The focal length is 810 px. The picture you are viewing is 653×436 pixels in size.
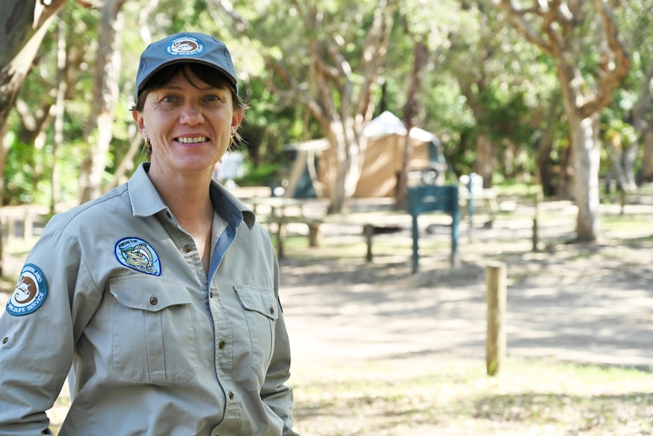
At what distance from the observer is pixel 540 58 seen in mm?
22219

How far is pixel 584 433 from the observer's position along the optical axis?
15.5 ft

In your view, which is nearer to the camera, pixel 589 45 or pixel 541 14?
pixel 541 14

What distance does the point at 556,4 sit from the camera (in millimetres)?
12789

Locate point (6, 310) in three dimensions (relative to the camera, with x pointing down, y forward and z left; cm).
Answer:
(21, 182, 72)

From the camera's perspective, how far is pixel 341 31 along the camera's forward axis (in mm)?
20734

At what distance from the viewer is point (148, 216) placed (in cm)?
198

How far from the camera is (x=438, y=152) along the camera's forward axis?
29.5 metres

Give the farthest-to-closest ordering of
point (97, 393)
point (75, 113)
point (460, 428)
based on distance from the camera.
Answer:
point (75, 113), point (460, 428), point (97, 393)

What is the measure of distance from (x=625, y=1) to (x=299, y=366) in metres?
11.1

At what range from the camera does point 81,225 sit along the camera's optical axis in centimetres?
186

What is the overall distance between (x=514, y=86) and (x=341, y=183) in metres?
9.44

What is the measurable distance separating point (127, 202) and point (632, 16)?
14.7 m

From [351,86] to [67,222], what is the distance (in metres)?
19.7

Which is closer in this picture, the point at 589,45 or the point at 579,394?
the point at 579,394

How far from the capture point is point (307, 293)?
37.4 ft

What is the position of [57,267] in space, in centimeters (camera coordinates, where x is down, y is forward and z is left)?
(11, 180, 60)

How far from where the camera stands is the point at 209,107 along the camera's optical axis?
211 cm

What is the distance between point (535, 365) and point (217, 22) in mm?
14966

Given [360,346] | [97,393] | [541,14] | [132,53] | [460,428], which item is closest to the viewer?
[97,393]

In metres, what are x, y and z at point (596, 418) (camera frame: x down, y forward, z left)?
(1.23, 4.96, -1.66)

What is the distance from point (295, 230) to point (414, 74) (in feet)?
17.8
